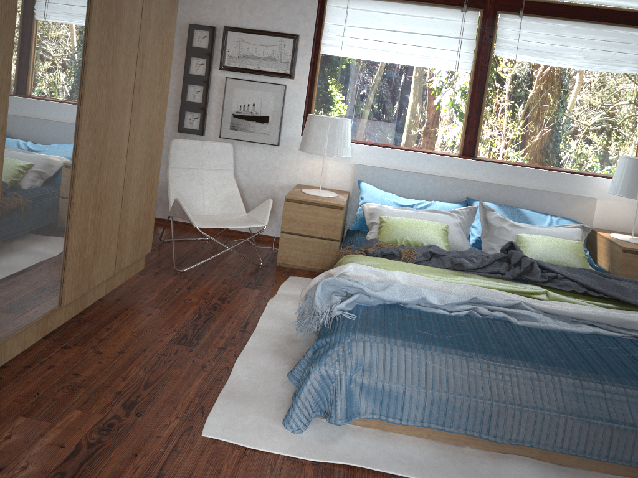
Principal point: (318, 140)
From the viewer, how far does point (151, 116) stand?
2.87 m

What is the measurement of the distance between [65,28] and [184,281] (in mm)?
1858

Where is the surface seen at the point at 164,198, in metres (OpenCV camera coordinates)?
(-1.31, 0.49, 4.60)

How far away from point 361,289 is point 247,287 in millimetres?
1120

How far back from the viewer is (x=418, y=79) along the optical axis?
4442 mm

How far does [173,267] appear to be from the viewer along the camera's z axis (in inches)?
141

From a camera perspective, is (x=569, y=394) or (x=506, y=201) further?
(x=506, y=201)

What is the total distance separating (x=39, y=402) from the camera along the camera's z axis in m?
1.97

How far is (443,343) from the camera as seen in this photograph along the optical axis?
221 centimetres

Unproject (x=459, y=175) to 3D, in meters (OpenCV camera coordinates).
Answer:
(1.11, 0.28, 4.31)

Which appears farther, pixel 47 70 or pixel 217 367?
pixel 217 367

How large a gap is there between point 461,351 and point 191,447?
107 centimetres

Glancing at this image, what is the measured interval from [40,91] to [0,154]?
0.29 m

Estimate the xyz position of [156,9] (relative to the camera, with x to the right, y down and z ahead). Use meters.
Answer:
(-0.82, -0.67, 2.75)

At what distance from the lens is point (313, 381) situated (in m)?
2.03

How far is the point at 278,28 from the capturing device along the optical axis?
4.41 metres

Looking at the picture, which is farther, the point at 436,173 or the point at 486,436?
the point at 436,173

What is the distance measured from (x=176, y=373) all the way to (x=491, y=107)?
3.16 meters

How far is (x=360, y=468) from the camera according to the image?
1.84 metres

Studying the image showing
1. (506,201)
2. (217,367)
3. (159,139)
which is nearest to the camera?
(217,367)

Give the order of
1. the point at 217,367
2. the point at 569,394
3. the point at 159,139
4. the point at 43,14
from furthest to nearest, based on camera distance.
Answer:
the point at 159,139
the point at 217,367
the point at 569,394
the point at 43,14

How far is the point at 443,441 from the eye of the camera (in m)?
2.02

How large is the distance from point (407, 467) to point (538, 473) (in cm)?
47
